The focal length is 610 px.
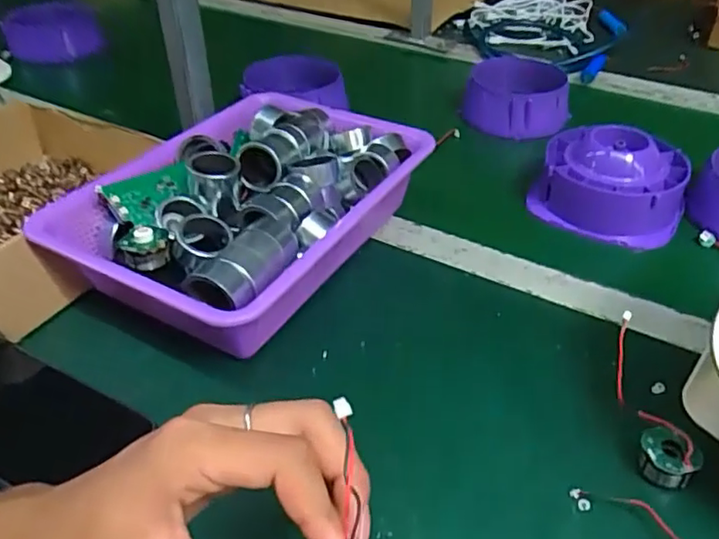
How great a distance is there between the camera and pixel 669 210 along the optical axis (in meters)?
0.519

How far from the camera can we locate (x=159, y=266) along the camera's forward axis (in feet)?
1.411

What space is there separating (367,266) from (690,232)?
29.2cm

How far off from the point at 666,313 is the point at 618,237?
0.351 ft

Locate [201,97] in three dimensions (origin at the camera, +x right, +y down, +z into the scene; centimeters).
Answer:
(-13.8, -15.2, 54.4)

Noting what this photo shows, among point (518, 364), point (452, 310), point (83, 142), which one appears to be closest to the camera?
point (518, 364)

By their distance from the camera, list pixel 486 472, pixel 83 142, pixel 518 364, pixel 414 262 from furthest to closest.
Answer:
pixel 83 142 → pixel 414 262 → pixel 518 364 → pixel 486 472

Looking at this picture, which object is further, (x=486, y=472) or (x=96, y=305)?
(x=96, y=305)

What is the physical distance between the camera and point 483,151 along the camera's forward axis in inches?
26.41

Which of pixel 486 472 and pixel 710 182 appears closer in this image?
pixel 486 472

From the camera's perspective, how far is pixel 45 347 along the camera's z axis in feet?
1.439

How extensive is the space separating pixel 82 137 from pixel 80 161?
0.024 meters

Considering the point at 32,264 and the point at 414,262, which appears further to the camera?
the point at 414,262

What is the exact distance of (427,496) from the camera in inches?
13.82

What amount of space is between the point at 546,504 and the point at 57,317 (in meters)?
0.361

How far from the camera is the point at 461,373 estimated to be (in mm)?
419

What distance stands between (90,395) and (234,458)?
211mm

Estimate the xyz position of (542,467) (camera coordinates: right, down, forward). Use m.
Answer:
(0.111, 0.119, 0.360)

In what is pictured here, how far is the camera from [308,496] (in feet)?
0.726

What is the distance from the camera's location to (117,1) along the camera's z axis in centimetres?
110.9

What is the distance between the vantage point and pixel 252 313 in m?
0.370

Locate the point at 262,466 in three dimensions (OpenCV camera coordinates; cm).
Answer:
(-3.5, 7.1, 22.2)

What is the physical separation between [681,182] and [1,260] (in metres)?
0.540
